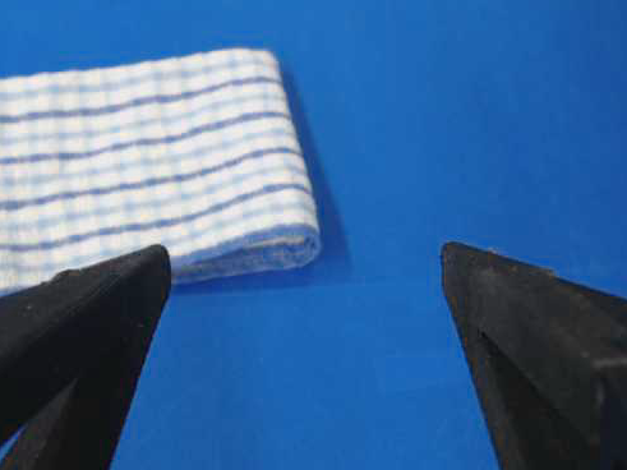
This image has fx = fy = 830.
1. Guess how far pixel <144, 180> is from the lens. Give it in mm. Leave out the unit.
393
2. Pick the nearer of pixel <202, 310> and pixel <152, 4>.
pixel <202, 310>
3. Pixel <77, 394> and pixel <309, 13>: which of them is farther from the lens?
pixel <309, 13>
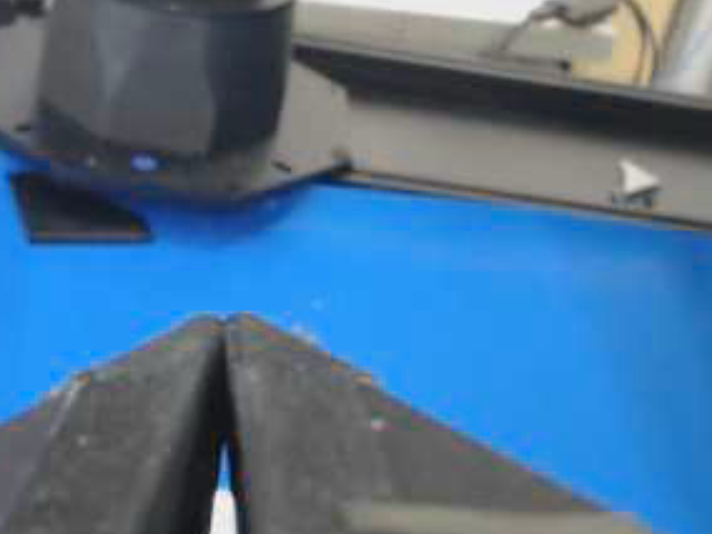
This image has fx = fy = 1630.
4. Guess how far pixel <427, 116> is from the lens. Give it in mm. Leave out the unit.
888
5. Pick the nearer of pixel <500, 48> and pixel <419, 101>.
pixel <419, 101>
6. Pixel <537, 176> and pixel <429, 314>: which of them is farther from the lens?
pixel <537, 176>
